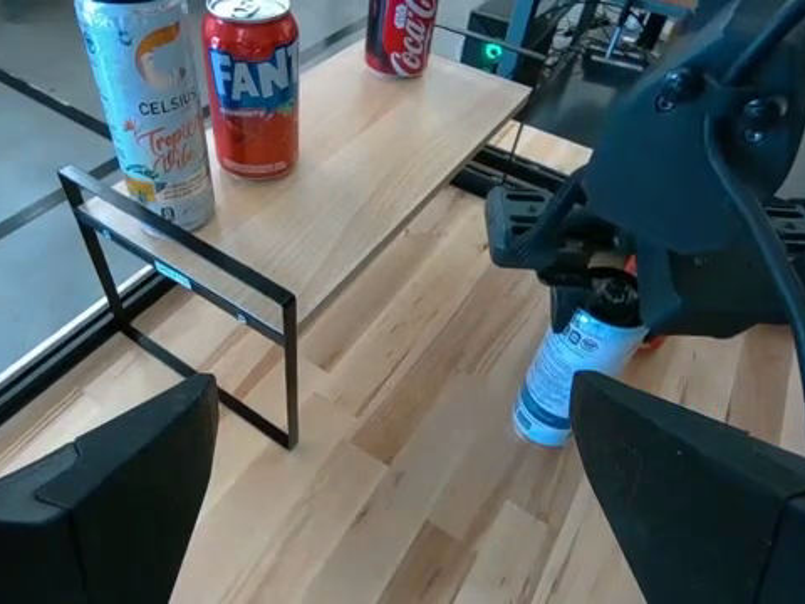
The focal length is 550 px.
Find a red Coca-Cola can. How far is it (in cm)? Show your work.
Location: (384, 47)
Edges: (366, 38), (431, 38)
Span in the image = 431 − 366 = 65 px
Real span ≈ 6.3 cm
Depth = focal length × real span / span in the image = 550 × 6.3 / 65 = 53.3 cm
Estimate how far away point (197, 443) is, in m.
0.095
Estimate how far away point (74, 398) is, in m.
0.458
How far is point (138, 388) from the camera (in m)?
0.470
